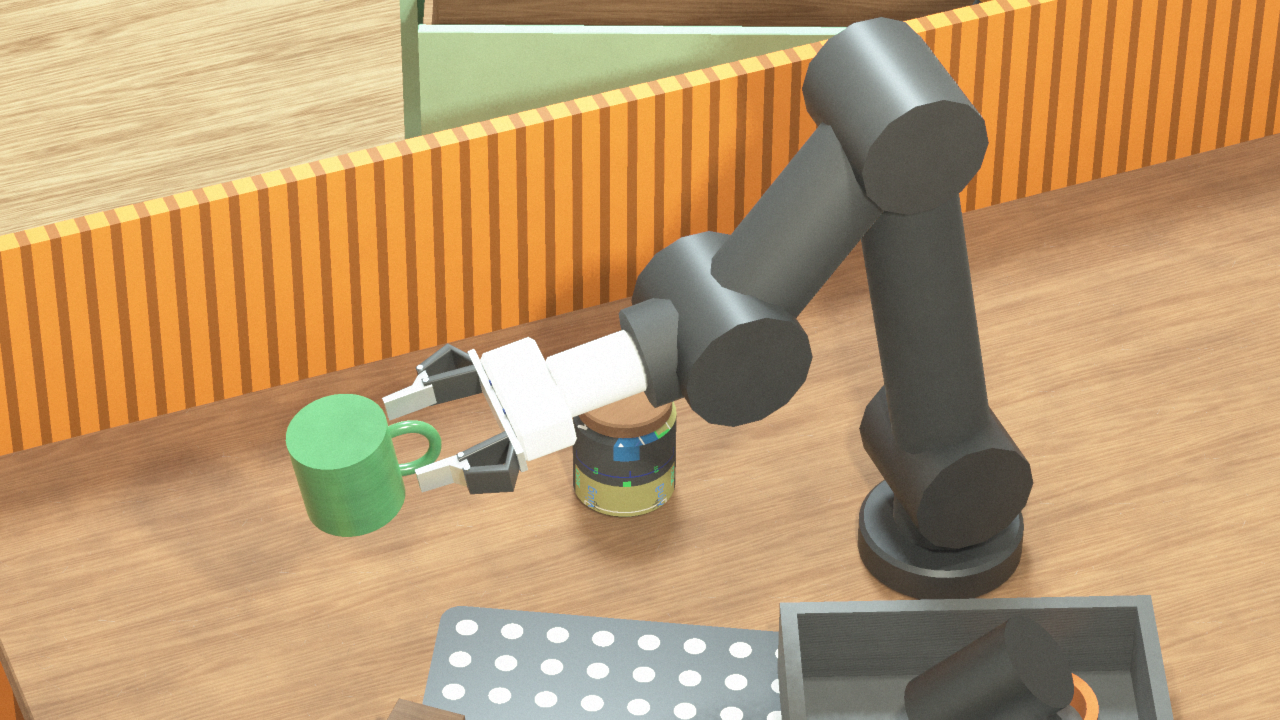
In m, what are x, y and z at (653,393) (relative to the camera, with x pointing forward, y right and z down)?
(3.352, 0.010, 0.026)

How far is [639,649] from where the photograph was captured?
11.669 feet

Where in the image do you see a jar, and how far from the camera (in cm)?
[625, 456], 362.8 cm

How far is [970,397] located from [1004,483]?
92mm

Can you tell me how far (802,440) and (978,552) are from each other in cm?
23.0

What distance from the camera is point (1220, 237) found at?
3.974 m

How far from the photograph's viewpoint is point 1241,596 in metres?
3.609

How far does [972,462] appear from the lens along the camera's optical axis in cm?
351.6

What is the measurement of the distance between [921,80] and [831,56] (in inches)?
3.28

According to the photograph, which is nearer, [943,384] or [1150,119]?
[943,384]

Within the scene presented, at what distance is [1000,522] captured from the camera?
3.574 metres

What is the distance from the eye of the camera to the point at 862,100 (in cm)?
328.1

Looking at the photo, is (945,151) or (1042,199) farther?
(1042,199)

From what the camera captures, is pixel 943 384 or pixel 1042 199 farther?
pixel 1042 199

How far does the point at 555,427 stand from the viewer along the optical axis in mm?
3318

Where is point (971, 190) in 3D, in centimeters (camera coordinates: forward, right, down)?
(398.6, 30.5, -15.6)

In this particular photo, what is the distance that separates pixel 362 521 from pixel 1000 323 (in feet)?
2.573

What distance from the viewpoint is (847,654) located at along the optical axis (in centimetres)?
351.4
